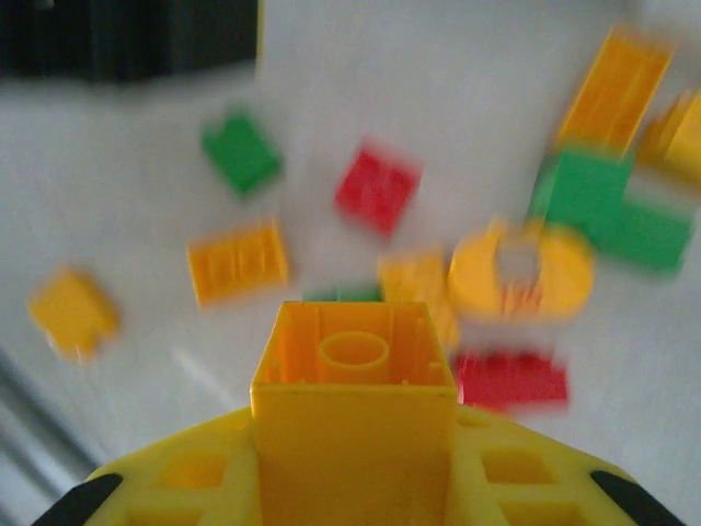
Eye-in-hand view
Let me know the depth of the spot at pixel (54, 427).
Options: 771 mm | 134 mm | 241 mm | 431 mm
241 mm
Let me know the depth of the yellow brick at (353, 395).
Options: 132 mm | 286 mm | 28 mm | 61 mm
61 mm
Let me know the depth of the spot at pixel (331, 266).
Options: 235 mm | 431 mm | 70 mm | 128 mm
235 mm
Let me know the depth of the spot at pixel (67, 63).
Options: 67 mm | 164 mm | 105 mm | 256 mm
105 mm
Let me know the depth of the spot at pixel (468, 145).
Options: 418 mm | 73 mm | 130 mm | 234 mm
234 mm
